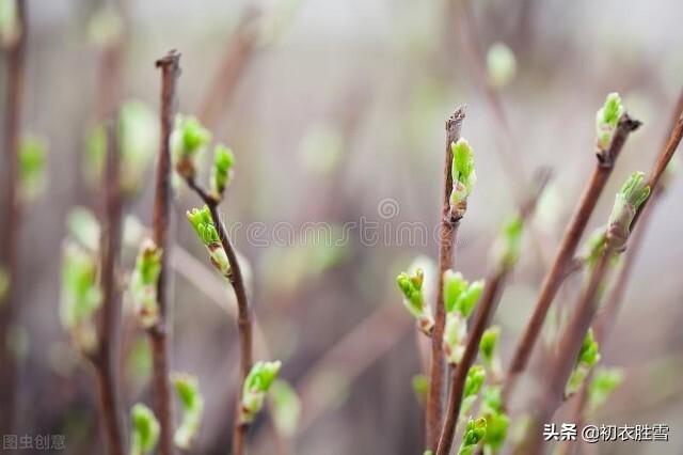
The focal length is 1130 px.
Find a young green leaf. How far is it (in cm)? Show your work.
Position in the image: (188, 409)
Edge pixels: (187, 374), (188, 449)
Apparent size = √((188 − 187)² + (449 − 374)²) = 75 px
True size ≈ 1.7 cm
Depth = focal length × true size / apparent size = 1130 × 1.7 / 75 = 25.6 cm
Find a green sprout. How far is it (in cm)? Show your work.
Position in the image: (79, 295)
Edge pixels: (76, 244), (84, 351)
Apparent size = √((84 − 76)² + (351 − 244)²) = 107 px
True size ≈ 2.5 cm
Depth = focal length × true size / apparent size = 1130 × 2.5 / 107 = 26.4 cm
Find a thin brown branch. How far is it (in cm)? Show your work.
Position in the image: (445, 263)
Edge pixels: (432, 449), (458, 109)
Apparent size = √((458 − 432)² + (449 − 109)²) = 341 px
True size ≈ 6.8 cm
Depth = focal length × true size / apparent size = 1130 × 6.8 / 341 = 22.5 cm
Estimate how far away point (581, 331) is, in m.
0.224
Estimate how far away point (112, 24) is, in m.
0.318
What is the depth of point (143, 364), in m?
0.348
